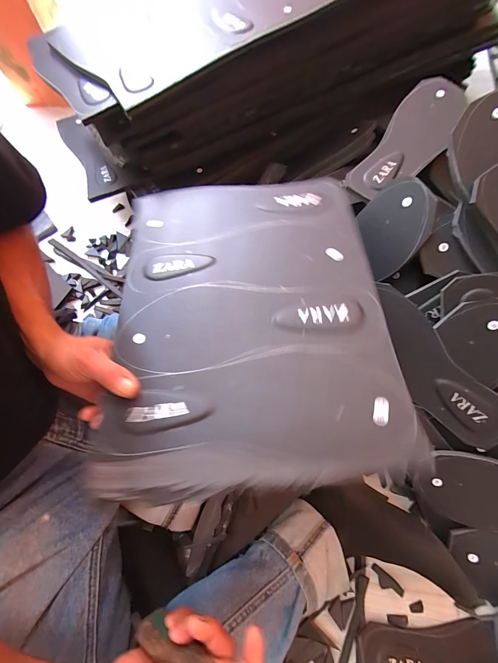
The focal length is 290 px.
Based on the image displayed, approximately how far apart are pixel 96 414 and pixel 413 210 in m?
0.44

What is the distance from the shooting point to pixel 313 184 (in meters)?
0.37

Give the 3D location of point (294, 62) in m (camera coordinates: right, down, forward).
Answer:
(0.072, -0.431, 0.500)

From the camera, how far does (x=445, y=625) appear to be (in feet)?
1.22

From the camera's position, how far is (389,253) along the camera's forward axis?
1.361ft

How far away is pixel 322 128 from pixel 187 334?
1.873 feet

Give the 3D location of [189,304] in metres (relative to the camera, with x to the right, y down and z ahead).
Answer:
(-0.063, -0.027, 0.302)

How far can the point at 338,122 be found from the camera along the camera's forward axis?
61.6 cm

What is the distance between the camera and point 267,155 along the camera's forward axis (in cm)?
62.2

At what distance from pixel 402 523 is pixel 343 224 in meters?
0.39

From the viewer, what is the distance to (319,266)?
12.27 inches

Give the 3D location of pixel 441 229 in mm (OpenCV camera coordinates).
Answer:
(249, -130, 392)

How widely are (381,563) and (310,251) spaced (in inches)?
18.09

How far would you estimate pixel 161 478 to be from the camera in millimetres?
212

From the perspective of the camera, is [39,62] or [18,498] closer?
[18,498]

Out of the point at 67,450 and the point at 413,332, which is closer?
the point at 67,450

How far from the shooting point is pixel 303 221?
0.35 meters

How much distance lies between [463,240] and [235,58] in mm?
388

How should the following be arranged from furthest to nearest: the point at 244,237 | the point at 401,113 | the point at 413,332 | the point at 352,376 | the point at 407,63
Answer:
the point at 407,63 → the point at 401,113 → the point at 413,332 → the point at 244,237 → the point at 352,376

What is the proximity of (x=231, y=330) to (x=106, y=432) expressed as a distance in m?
0.14

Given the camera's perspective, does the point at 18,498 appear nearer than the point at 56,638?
No

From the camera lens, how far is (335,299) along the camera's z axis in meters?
0.29

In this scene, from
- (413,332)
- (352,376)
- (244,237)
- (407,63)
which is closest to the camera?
(352,376)
